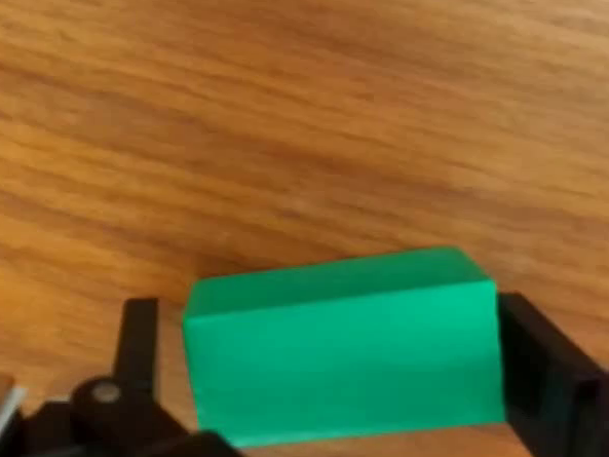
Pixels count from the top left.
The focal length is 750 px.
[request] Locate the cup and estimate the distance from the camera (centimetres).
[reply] No cup in view, so I can't say.
